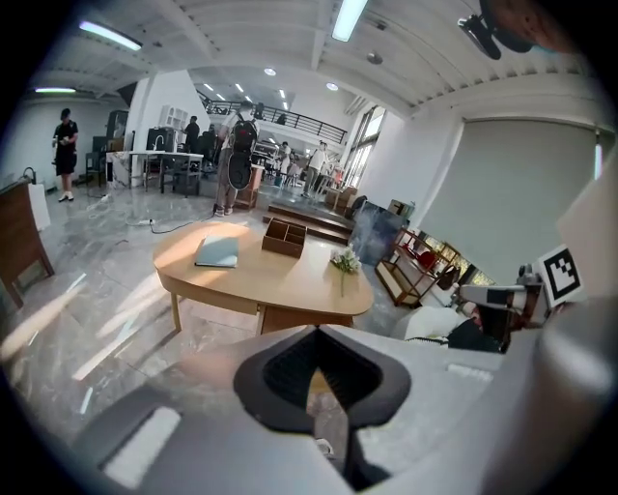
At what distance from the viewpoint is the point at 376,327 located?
1006 mm

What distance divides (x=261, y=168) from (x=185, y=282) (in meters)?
2.286

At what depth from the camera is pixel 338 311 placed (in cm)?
47.1

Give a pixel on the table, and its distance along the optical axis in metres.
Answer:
[260, 275], 0.506 metres

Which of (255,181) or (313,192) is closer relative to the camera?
(255,181)

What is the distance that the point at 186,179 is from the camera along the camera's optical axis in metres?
1.892

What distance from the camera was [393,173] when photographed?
7.256 ft

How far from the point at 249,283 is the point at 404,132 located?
3.374 m

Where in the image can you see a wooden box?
[285, 238]

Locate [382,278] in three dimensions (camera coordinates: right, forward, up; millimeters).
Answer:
(833, 1622, -330)

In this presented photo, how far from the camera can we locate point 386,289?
59.25 inches

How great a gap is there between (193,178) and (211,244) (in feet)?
8.614

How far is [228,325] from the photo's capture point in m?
0.690

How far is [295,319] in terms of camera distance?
0.495 m

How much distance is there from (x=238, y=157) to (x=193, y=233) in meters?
1.376

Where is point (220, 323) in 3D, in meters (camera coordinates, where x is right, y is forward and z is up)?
(-0.517, 0.679, -0.402)

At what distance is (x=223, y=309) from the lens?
0.755 metres

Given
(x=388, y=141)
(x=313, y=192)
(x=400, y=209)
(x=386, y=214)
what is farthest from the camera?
(x=313, y=192)

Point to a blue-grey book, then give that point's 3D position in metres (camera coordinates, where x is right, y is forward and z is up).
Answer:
(217,252), at (-0.375, 0.508, -0.006)

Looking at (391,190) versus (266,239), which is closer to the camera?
(266,239)
